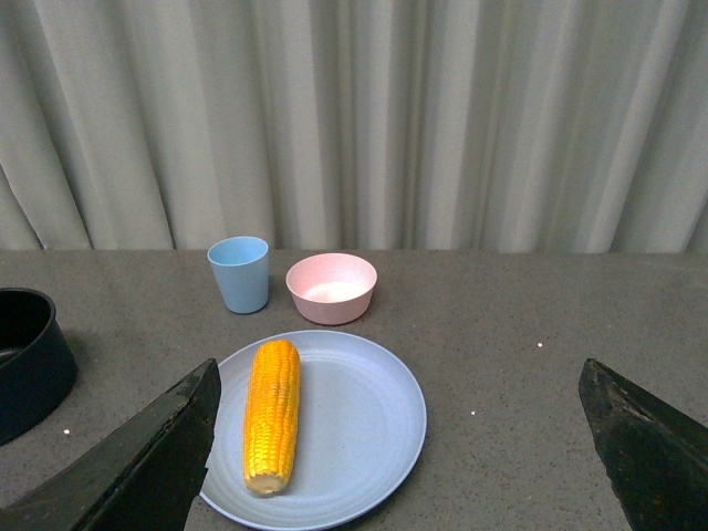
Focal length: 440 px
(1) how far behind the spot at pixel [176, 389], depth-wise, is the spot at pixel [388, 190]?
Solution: about 617 millimeters
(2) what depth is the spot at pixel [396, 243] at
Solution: about 762 millimeters
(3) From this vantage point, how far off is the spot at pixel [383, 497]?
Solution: about 332 millimeters
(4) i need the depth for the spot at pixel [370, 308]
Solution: about 599 millimeters
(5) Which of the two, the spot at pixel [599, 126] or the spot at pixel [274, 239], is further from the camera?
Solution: the spot at pixel [274, 239]
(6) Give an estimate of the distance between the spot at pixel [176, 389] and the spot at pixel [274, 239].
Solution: about 699 millimeters
